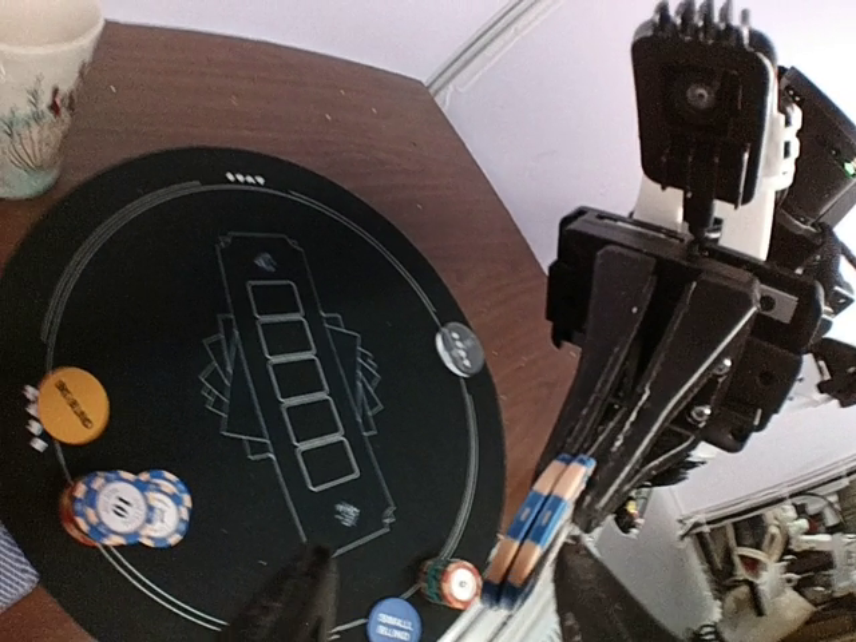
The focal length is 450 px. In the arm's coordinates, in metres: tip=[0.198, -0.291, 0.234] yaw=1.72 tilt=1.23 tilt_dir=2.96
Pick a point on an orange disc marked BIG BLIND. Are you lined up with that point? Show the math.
Orange disc marked BIG BLIND: pixel (72, 397)
Going straight down, the gripper lands at: (202, 579)
Gap right in the image ≈ -0.112 m
Gap up in the image ≈ 0.081 m
Image right, in the arm's axes = (cos(yaw), sin(yaw)) = (cos(1.72), sin(1.72)) = (-0.149, 0.989)
Image up, in the arm's axes = (-sin(yaw), cos(yaw)) = (-0.989, -0.149)
Move = gap right * image right + gap up * image up = -0.112 * (-0.149, 0.989) + 0.081 * (-0.989, -0.149) = (-0.063, -0.123) m
Goal = tip + move = (0.198, -0.291) + (-0.063, -0.123) = (0.135, -0.414) m
Distance to move = sqrt((-0.063)^2 + (-0.123)^2) = 0.138 m
Lined up (within 0.02 m)? 0.138 >= 0.02, so no
